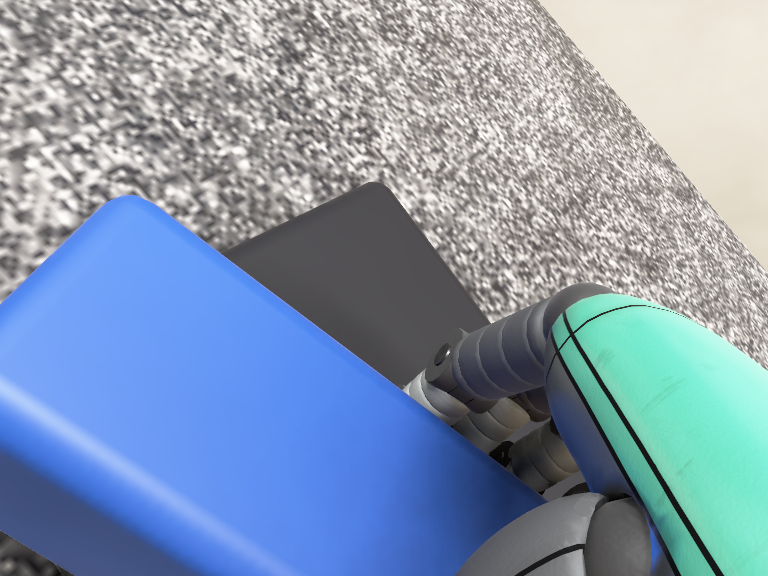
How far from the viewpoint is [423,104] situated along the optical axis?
1.435 ft

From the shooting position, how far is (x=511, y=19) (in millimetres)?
569

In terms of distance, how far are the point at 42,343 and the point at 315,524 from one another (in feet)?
0.192

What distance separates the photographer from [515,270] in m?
0.412

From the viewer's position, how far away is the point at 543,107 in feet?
1.738

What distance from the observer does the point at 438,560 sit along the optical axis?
0.149 metres

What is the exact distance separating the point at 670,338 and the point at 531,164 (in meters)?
0.381

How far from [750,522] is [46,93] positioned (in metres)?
0.284

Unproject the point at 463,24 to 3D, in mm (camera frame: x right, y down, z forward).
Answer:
(56, -186, 517)

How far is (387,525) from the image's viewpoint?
5.76 inches

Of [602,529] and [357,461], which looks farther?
[357,461]

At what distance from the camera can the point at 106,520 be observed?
124mm

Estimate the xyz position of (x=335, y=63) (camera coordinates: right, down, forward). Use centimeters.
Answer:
(-2.7, -12.4, 40.5)

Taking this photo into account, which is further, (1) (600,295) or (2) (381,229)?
(2) (381,229)

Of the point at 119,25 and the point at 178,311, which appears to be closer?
the point at 178,311

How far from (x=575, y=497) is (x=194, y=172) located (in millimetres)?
246

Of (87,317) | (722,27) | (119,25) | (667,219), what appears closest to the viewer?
(87,317)

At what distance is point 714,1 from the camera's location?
6.125ft

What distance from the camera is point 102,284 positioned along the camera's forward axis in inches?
5.35

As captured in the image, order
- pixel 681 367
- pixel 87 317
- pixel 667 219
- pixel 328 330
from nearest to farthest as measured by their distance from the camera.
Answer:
1. pixel 681 367
2. pixel 87 317
3. pixel 328 330
4. pixel 667 219

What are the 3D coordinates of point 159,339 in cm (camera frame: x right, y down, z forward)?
(-4.2, 1.0, 13.7)

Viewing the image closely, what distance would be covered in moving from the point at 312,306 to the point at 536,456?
82mm
